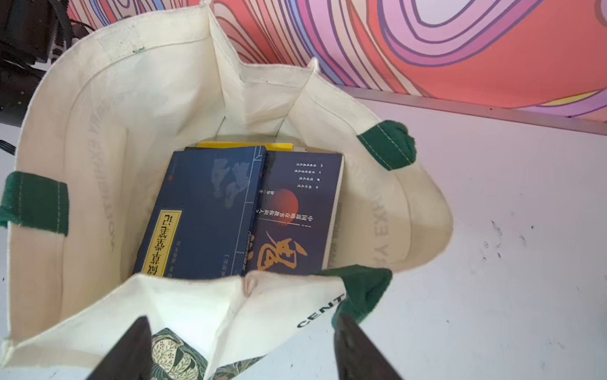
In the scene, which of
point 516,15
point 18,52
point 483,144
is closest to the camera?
point 18,52

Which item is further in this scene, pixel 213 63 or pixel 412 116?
pixel 412 116

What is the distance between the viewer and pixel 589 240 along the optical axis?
1.354 ft

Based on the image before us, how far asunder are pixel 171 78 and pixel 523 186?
17.59 inches

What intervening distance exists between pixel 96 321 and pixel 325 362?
9.63 inches

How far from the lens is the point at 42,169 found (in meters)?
0.176

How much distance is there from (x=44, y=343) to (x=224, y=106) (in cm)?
28.9

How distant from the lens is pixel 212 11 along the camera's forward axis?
0.221 metres

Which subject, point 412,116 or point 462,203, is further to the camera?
point 412,116

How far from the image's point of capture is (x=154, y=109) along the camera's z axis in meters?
0.298

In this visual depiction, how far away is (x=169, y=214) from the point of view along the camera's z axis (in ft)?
1.040

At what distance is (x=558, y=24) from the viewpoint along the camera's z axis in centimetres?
38.6

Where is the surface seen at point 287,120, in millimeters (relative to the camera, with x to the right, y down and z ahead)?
(-20, -72, 322)

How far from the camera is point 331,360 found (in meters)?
0.333

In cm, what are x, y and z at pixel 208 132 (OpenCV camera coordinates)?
(-13.3, -7.4, 38.8)

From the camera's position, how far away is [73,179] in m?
0.202

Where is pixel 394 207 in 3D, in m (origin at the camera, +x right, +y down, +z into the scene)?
(0.071, 0.012, 0.264)

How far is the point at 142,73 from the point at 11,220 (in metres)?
0.162

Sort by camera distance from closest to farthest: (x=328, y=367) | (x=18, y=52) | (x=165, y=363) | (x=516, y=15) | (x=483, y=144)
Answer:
(x=18, y=52) < (x=165, y=363) < (x=328, y=367) < (x=516, y=15) < (x=483, y=144)

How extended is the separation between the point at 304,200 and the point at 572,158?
1.262 ft

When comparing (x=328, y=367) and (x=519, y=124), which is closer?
(x=328, y=367)

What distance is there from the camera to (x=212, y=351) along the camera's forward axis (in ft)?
0.657

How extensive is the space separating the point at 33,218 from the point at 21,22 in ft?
0.603
